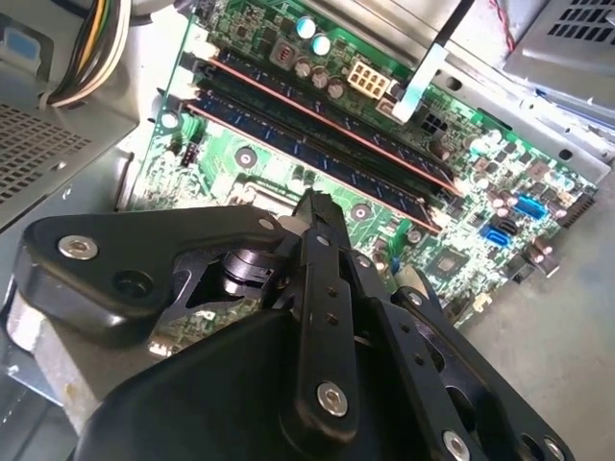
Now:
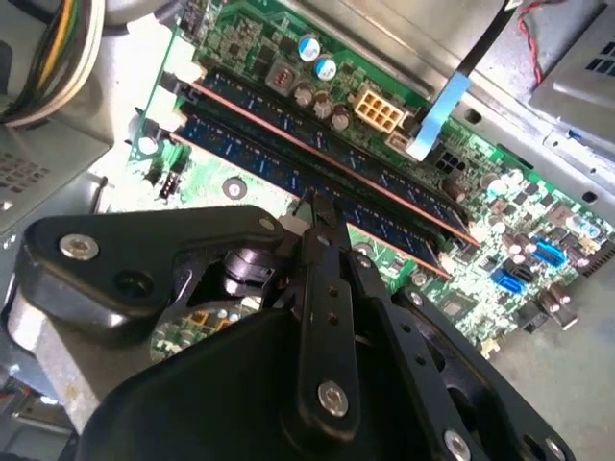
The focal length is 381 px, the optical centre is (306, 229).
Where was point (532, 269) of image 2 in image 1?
[517, 223]
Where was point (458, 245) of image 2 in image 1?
[447, 201]
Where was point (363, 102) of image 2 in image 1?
[354, 72]
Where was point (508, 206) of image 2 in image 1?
[490, 164]
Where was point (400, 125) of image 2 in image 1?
[388, 92]
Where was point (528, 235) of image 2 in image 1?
[511, 191]
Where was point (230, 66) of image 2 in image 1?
[238, 47]
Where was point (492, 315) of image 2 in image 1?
[483, 270]
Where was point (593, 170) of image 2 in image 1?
[567, 130]
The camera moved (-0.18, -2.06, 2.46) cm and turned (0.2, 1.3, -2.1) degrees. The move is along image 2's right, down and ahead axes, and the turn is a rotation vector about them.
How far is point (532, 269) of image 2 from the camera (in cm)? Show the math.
Match in image 1: (517, 223)
Lens distortion: small
Corrected for the turn = (517, 223) rotated by (-0.2, -1.3, 2.1) degrees = (506, 232)
Disparity in y = 232 - 269 = -37 px
Pixels from centre = 232 - 229 = 3 px
Depth = (focal length × move down - pixels from centre × move ahead) / disparity = (381 × (-2.06) - 3 × 2.46) / (-37) = (-784.86 - 7.38) / (-37) = -792.24 / (-37) = 21.4 cm
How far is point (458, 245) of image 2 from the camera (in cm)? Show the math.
Match in image 1: (447, 201)
Lens distortion: small
Corrected for the turn = (447, 201) rotated by (-0.2, -1.3, 2.1) degrees = (438, 208)
Disparity in y = 208 - 245 = -37 px
Pixels from centre = 208 - 229 = -21 px
Depth = (focal length × move down - pixels from centre × move ahead) / disparity = (381 × (-2.06) - (-21) × 2.46) / (-37) = (-784.86 - (-51.66)) / (-37) = -733.2 / (-37) = 19.8 cm
